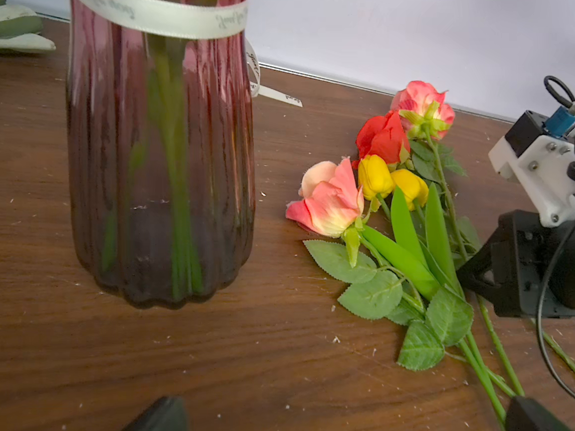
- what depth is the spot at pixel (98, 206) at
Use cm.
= 17.9
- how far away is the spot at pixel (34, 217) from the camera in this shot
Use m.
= 0.252
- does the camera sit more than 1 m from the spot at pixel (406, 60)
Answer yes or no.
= no
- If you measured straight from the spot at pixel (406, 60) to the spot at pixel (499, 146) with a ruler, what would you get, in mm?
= 306
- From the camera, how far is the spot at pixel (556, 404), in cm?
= 24.4
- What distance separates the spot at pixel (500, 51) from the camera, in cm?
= 50.1
